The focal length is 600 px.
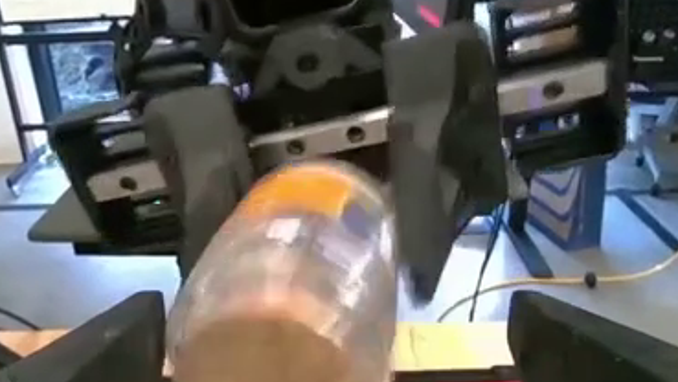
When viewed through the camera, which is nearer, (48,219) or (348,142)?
(348,142)

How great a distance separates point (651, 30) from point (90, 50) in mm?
2741

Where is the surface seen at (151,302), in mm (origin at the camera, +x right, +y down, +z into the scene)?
(-31, 18, 94)

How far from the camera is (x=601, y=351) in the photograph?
8.3 centimetres

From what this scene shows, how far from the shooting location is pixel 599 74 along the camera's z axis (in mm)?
191

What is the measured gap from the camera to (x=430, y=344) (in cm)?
78.8

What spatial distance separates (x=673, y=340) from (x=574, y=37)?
240.7 centimetres

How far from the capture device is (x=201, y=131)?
17.8 cm

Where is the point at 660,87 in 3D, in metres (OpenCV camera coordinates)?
(1.144, -0.370, 2.254)

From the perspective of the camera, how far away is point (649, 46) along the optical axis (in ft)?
6.999

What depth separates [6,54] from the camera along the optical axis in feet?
10.651

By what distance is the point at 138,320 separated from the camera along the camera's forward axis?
0.287ft

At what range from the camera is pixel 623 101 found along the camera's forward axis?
0.193m

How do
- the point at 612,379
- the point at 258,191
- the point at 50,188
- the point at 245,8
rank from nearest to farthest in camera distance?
the point at 612,379, the point at 258,191, the point at 245,8, the point at 50,188

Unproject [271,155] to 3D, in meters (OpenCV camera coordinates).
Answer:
(-0.023, -0.012, 0.199)

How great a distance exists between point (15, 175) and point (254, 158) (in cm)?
380.8

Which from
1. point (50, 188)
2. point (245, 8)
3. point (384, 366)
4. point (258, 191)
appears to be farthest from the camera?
point (50, 188)

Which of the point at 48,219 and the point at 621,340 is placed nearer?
the point at 621,340

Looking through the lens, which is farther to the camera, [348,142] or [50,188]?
[50,188]

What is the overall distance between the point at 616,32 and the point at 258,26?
11.0 cm

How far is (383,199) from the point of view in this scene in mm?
142

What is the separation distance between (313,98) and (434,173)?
65 millimetres

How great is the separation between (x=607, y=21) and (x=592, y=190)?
9.110ft
